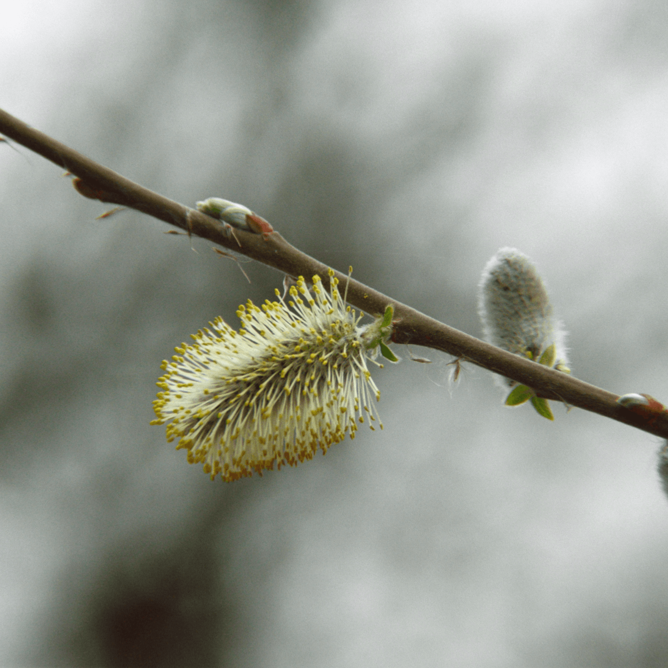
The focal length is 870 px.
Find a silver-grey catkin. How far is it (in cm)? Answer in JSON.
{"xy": [518, 308], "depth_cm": 12.3}
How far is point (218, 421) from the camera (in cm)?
11.8
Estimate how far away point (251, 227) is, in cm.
10.7
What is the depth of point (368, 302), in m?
0.111
